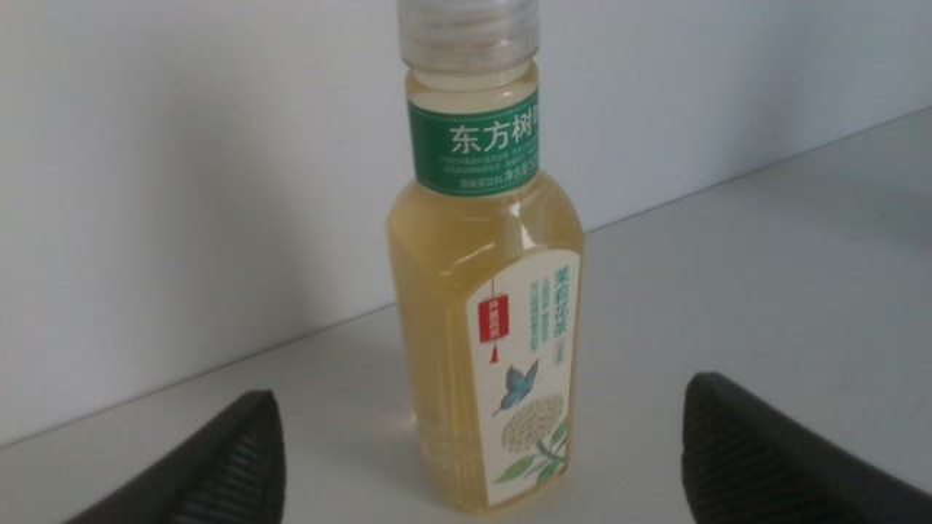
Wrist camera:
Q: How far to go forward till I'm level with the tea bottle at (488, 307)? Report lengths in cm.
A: 10 centimetres
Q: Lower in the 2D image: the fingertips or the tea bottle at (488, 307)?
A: the fingertips
